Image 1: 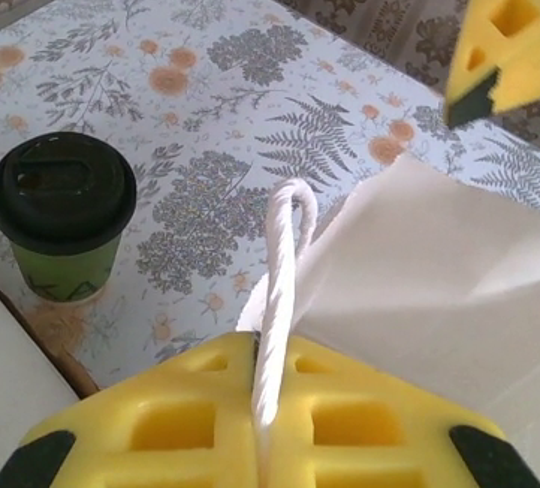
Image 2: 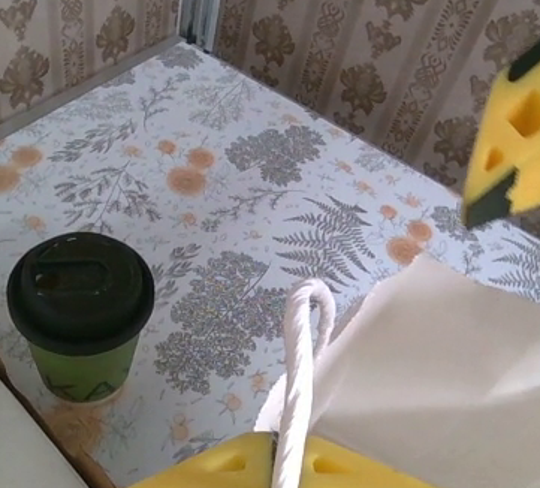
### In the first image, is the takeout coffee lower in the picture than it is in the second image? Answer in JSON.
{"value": "no"}

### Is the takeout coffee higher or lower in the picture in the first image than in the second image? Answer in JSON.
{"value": "higher"}

